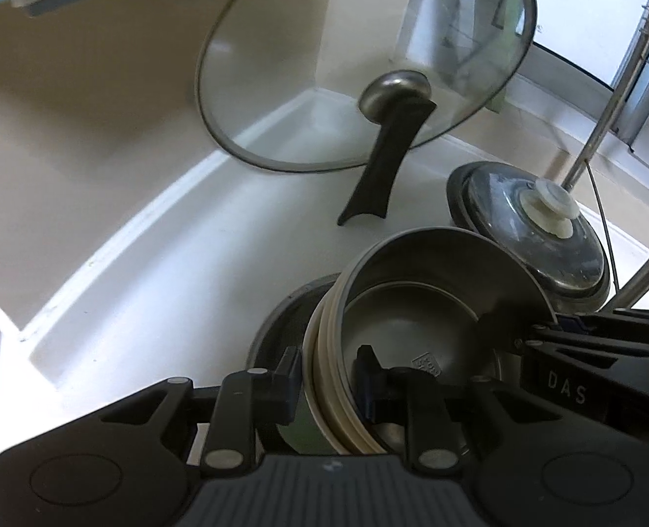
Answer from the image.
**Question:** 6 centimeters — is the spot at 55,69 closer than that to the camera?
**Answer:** nope

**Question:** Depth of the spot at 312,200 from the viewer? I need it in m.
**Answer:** 0.406

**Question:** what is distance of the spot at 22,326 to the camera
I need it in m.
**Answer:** 0.185

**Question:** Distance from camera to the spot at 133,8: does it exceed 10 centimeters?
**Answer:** yep

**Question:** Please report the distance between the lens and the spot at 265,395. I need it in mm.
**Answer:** 96

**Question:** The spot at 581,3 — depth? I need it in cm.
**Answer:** 35.4

